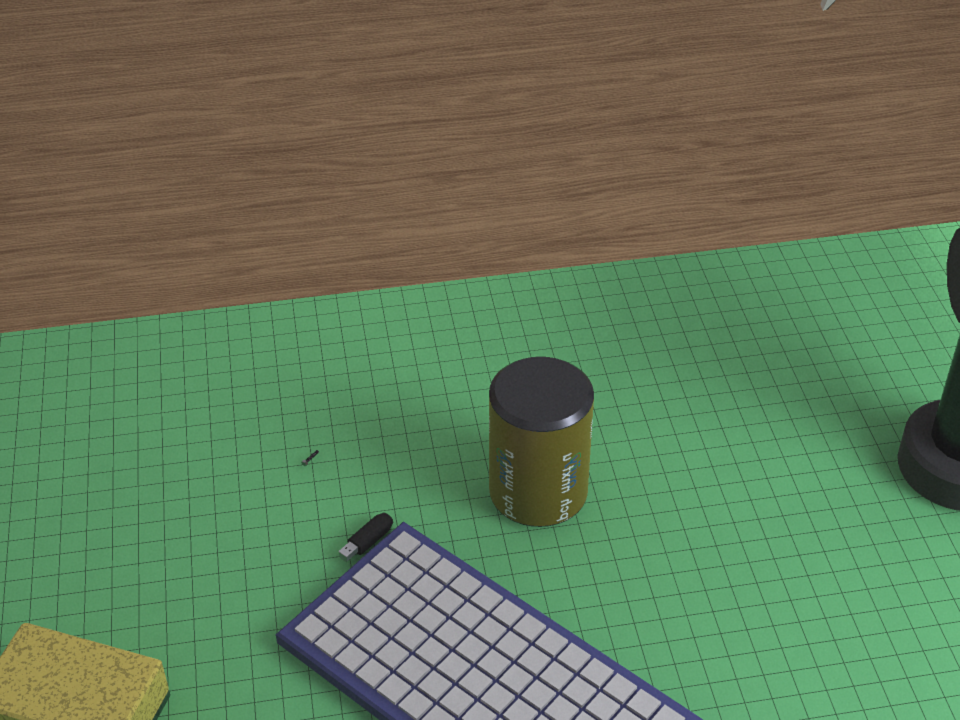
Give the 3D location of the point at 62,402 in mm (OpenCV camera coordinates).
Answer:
(-335, 34, 1193)

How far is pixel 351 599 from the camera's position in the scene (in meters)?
1.03

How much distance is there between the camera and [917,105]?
10.304 feet

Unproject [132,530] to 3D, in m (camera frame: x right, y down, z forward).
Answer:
(-0.256, 0.126, 1.097)

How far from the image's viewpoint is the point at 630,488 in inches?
44.23

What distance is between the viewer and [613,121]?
10.190ft

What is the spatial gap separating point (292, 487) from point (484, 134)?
2.03 meters

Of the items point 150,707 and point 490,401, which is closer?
point 150,707

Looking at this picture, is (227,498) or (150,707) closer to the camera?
(150,707)

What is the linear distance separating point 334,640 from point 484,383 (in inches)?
11.13

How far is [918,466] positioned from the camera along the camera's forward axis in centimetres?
110.0

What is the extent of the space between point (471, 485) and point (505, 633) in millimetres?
149

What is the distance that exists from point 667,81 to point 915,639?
233.2cm

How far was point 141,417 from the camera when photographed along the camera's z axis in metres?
1.18

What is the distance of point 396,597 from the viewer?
1.03 m

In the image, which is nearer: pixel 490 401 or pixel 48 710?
pixel 48 710

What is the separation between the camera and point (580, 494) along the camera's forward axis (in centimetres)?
109.0
